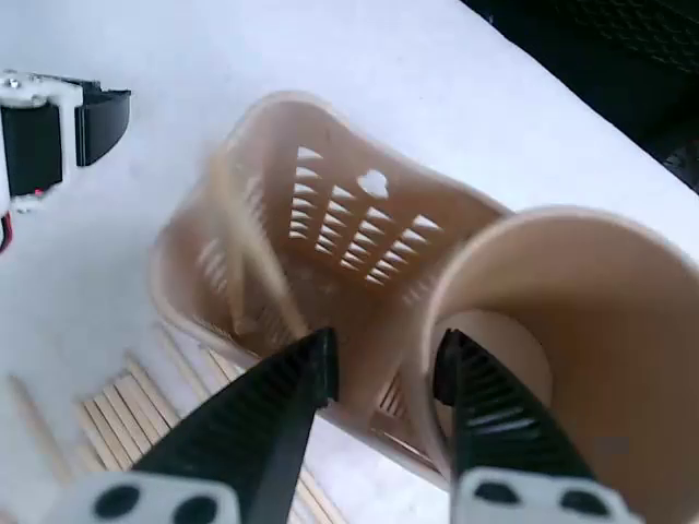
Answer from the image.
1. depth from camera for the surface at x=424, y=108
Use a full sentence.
In this image, the depth of the surface at x=424, y=108 is roughly 34.5 cm.
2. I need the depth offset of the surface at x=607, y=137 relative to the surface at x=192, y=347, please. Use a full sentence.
The depth of the surface at x=607, y=137 exceeds that of the surface at x=192, y=347 by 9.0 cm.
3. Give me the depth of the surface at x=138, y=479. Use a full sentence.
The camera's distance to the surface at x=138, y=479 comes out to 7.5 cm.
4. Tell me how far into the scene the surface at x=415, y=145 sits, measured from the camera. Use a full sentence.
The range from the camera to the surface at x=415, y=145 is 33.6 cm.
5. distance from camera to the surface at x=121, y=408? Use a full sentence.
From where the picture was taken, the surface at x=121, y=408 is about 26.0 cm away.
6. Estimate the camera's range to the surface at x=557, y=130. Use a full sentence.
In camera coordinates, the surface at x=557, y=130 has a depth of 35.9 cm.
